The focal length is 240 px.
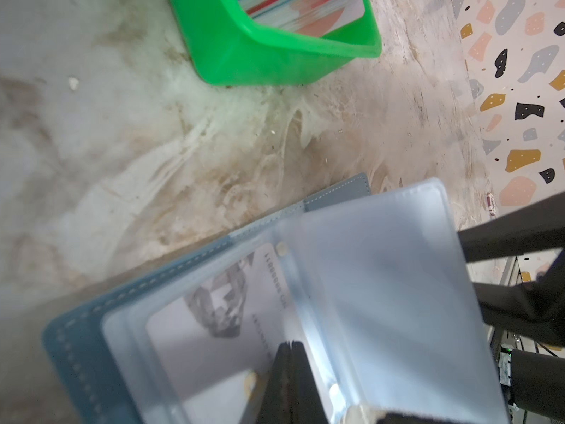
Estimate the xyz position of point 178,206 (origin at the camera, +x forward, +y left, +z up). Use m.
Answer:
(0.088, 0.038, 0.002)

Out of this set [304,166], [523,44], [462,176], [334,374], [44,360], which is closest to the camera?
[44,360]

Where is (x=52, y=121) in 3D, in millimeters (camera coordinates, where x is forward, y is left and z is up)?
(71, 65, 24)

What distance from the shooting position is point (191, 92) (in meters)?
0.10

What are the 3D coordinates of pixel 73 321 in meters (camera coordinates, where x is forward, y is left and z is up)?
(0.065, 0.056, -0.028)

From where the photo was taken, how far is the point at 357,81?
0.596ft

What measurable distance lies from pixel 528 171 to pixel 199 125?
63.5 centimetres

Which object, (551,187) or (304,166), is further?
(551,187)

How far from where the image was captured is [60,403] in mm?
62

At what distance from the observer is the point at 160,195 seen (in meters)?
0.09

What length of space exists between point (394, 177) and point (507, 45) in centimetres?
49.7

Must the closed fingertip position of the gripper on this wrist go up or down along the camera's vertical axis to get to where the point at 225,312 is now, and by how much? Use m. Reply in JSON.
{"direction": "up", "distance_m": 0.021}

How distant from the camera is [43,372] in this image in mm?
61

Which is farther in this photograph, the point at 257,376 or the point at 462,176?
the point at 462,176

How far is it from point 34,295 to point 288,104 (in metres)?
0.12

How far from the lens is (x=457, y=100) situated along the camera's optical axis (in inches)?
14.58

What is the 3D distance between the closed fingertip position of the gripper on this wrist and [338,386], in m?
0.03

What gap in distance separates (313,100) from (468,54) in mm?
557

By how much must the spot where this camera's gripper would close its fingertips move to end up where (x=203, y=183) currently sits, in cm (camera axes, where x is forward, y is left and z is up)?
(0.1, 3.4, 6.4)

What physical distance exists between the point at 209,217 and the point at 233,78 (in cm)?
5.4

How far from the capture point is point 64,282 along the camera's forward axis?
0.217ft

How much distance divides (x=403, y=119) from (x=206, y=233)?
0.22 meters

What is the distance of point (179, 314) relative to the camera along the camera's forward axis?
7.5cm

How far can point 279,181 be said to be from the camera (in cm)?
11.9

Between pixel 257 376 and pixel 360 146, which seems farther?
pixel 360 146

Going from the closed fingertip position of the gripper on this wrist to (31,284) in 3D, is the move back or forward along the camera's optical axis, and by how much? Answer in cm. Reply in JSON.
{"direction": "back", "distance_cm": 3.1}

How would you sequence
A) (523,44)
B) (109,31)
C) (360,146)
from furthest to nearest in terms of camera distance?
(523,44)
(360,146)
(109,31)
